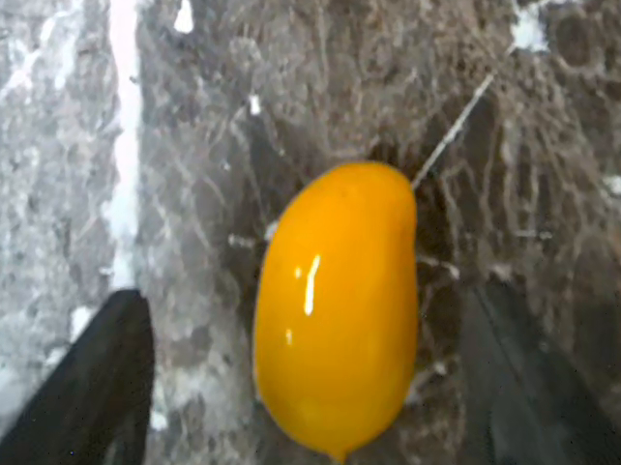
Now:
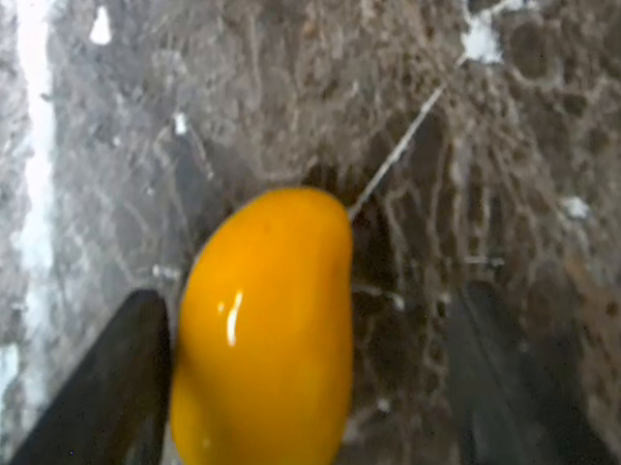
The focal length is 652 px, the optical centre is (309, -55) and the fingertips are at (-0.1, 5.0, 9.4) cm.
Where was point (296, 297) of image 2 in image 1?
[367, 262]
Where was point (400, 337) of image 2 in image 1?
[456, 305]
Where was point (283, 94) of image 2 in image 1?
[348, 78]
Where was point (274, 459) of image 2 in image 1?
[344, 413]
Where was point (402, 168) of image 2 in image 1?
[457, 148]
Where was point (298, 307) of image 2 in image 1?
[369, 271]
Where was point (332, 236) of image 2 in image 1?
[398, 206]
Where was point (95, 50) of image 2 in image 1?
[179, 38]
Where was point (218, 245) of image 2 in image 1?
[296, 213]
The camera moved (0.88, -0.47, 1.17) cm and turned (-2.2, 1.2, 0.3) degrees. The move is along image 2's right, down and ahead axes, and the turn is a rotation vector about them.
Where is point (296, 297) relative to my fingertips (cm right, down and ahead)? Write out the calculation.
Match in image 1: (367, 262)
Lens distortion: small
Corrected for the turn = (367, 262) rotated by (2.2, -1.2, -0.3) degrees = (354, 231)
Parallax in y = 231 - 297 = -66 px
Pixels from centre = 231 - (-55) = 286 px
Depth = (focal length · move down - pixels from centre · move ahead) / parallax = (652 · (-0.47) - 286 · 1.17) / (-66) = (-306.44 - 334.62) / (-66) = -641.06 / (-66) = 9.7 cm
Right of the camera ≈ -0.2 cm
Down from the camera ≈ 4.9 cm
From the fingertips = (right, down, depth) - fingertips = (-0.2, 4.9, 9.7) - (-0.1, 5.0, 9.4) = (-0.1, -0.1, 0.3) cm
If I closed now, would that point be between the fingertips? yes
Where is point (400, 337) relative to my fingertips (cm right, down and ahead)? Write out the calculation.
Match in image 1: (456, 305)
Lens distortion: small
Corrected for the turn = (456, 305) rotated by (2.2, -1.2, -0.3) degrees = (441, 271)
Parallax in y = 271 - 337 = -66 px
Pixels from centre = 271 - (-55) = 326 px
Depth = (focal length · move down - pixels from centre · move ahead) / parallax = (652 · (-0.47) - 326 · 1.17) / (-66) = (-306.44 - 381.42) / (-66) = -687.86 / (-66) = 10.4 cm
Right of the camera ≈ 1.5 cm
Down from the camera ≈ 5.9 cm
From the fingertips = (right, down, depth) - fingertips = (1.5, 5.9, 10.4) - (-0.1, 5.0, 9.4) = (1.6, 0.9, 1.0) cm
If I closed now, would that point be between the fingertips? maybe
